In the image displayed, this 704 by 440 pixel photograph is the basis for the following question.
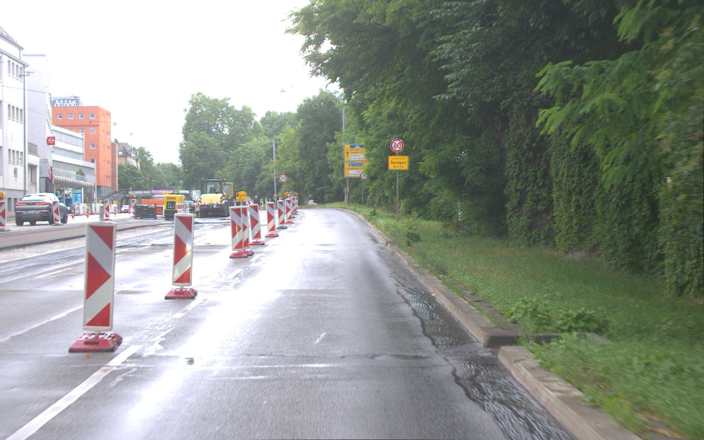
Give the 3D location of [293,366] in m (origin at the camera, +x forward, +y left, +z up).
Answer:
(11.26, 0.50, -1.35)

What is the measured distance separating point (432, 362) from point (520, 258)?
47.2 feet

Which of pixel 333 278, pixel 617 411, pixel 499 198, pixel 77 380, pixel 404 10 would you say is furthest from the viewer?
pixel 499 198

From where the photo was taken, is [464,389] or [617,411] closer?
[617,411]

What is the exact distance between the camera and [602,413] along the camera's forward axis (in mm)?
8180

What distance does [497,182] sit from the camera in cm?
3430

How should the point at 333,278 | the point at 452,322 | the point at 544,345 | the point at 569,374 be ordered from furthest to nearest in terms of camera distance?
the point at 333,278, the point at 452,322, the point at 544,345, the point at 569,374

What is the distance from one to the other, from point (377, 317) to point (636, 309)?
10.7ft

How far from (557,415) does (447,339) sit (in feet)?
14.9

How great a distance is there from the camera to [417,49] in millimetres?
36671

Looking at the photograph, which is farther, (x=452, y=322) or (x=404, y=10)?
(x=404, y=10)

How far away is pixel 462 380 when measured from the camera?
10.5 metres

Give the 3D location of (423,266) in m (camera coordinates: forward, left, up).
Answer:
(24.24, -1.43, -0.96)

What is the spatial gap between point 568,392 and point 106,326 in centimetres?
527

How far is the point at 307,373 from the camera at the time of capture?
10.8 m

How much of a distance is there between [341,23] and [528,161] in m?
6.13

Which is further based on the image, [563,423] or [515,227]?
[515,227]

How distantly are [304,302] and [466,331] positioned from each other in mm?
4165

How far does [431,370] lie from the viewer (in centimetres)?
1111

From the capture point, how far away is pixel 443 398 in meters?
9.66

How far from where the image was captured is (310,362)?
452 inches

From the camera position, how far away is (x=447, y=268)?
23.2 meters

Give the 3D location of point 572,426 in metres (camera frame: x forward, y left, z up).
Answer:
(8.20, -1.46, -1.37)
